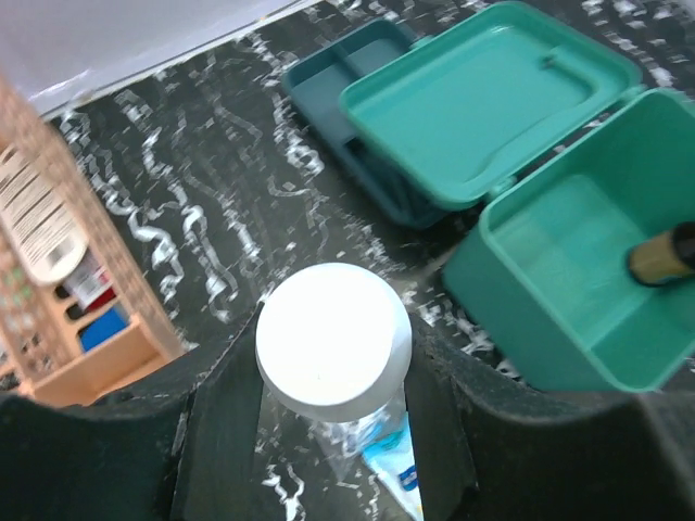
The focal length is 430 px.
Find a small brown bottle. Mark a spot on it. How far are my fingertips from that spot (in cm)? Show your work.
Where the fingertips would meet: at (334, 317), depth ≈ 14.9 cm
Small brown bottle: at (665, 259), depth ≈ 37.4 cm
Forward = object depth − fingertip depth = 37.4 − 14.9 = 22.5 cm
Right of the fingertips ≈ 29.1 cm
Down from the fingertips ≈ -2.2 cm
Straight-line distance = √(forward² + right² + down²) = √(22.5² + 29.1² + (-2.2)²) = 36.8 cm
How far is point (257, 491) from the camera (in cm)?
34.6
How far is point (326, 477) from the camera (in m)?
0.35
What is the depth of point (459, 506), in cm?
7.3
